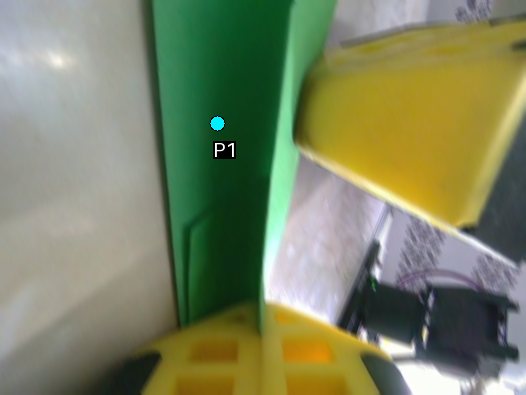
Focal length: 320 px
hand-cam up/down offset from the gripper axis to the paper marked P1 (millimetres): up 58
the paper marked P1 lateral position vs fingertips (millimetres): left 8
